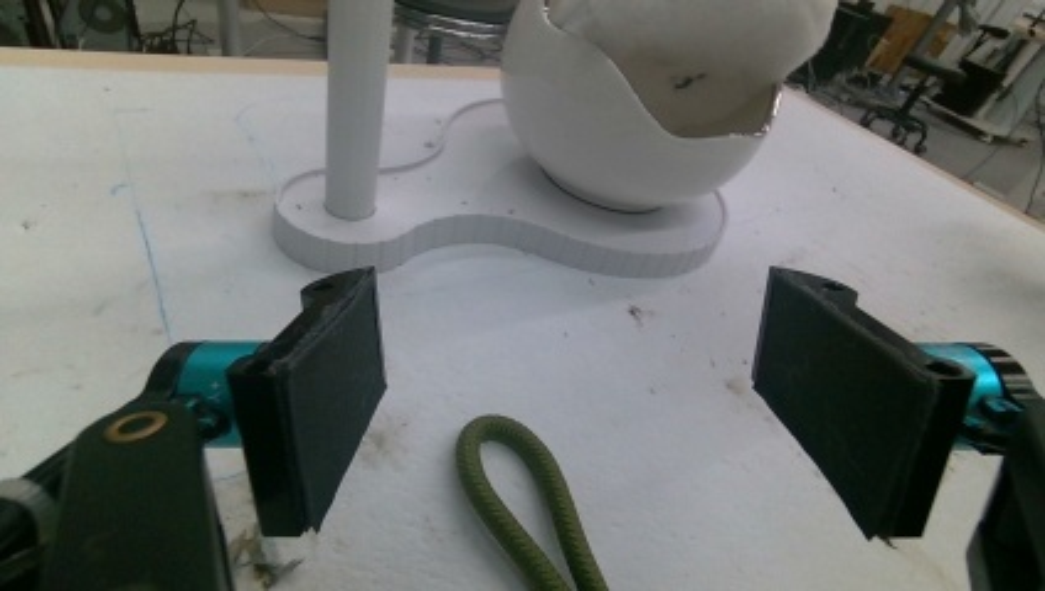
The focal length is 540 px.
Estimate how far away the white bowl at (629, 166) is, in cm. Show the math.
Actual size ≈ 11.9 cm
Opposite edges: (504, 79), (743, 166)
Apparent size = √((743 - 504)² + (166 - 79)²) = 254 px
Depth = focal length × actual size / apparent size = 540 × 11.9 / 254 = 25.3 cm
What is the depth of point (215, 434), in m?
0.074
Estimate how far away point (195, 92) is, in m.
0.291
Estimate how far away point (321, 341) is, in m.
0.078
